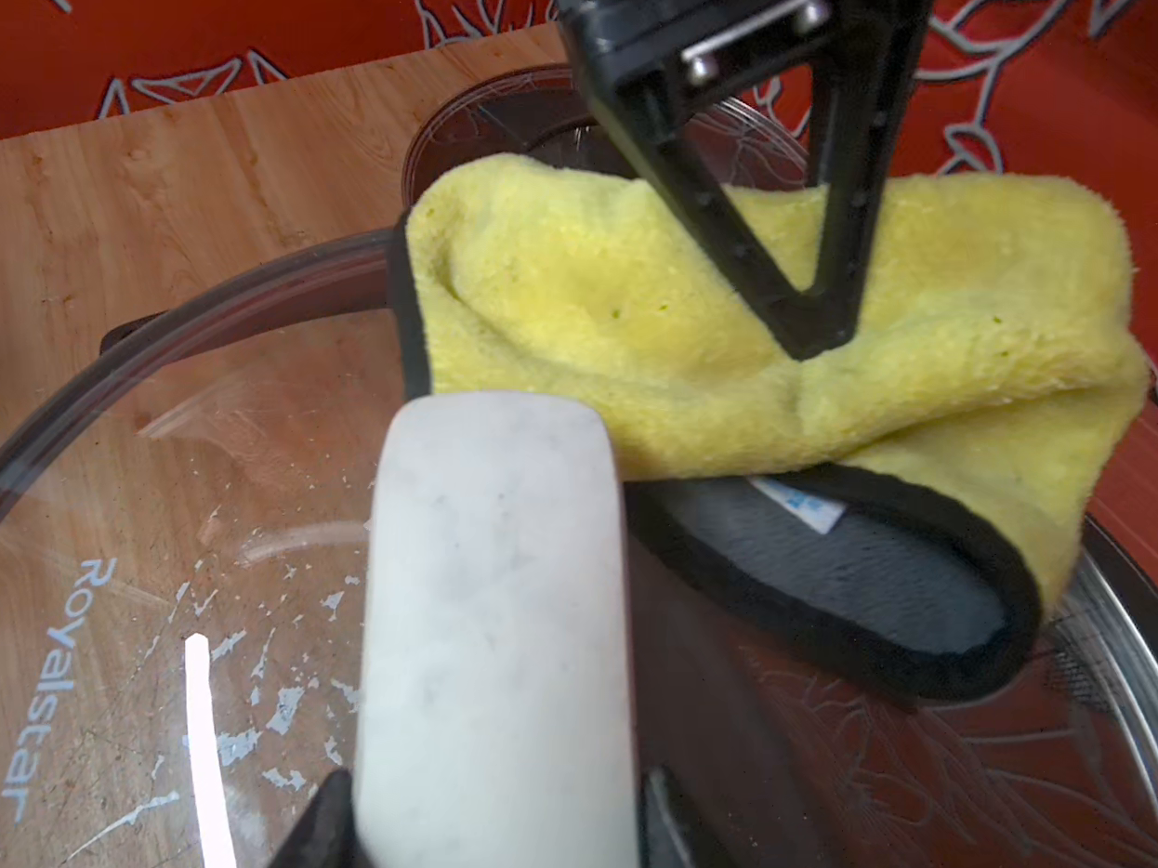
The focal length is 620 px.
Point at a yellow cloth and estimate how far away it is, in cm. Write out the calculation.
Position in the image: (980, 396)
Opposite edges: (421, 200), (1134, 416)
Apparent size = √((1134 - 421)² + (416 - 200)²) = 745 px
Physical size ≈ 18.6 cm
Depth = focal length · physical size / apparent size = 620 · 18.6 / 745 = 15.5 cm
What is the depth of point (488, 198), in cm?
17.4
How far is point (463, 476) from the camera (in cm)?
10.0
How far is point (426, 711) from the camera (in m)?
0.08
